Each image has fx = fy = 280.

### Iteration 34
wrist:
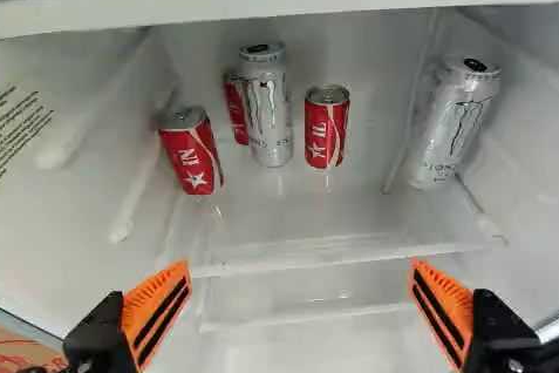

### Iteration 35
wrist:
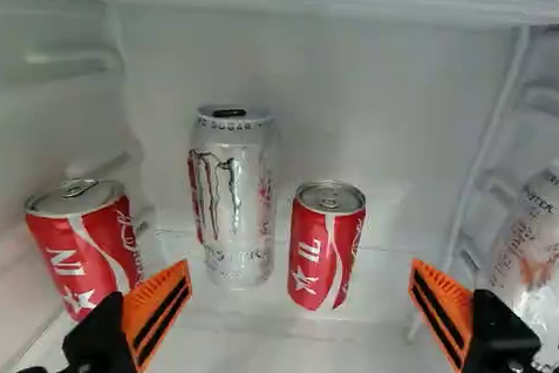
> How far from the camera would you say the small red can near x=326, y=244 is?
0.206 metres.
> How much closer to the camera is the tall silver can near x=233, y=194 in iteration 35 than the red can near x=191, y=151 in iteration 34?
0.117 metres.
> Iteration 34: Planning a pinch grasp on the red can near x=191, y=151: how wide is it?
0.056 metres.
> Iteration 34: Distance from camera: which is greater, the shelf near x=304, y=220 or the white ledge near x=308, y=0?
The shelf.
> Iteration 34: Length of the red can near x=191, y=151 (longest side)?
0.109 metres.
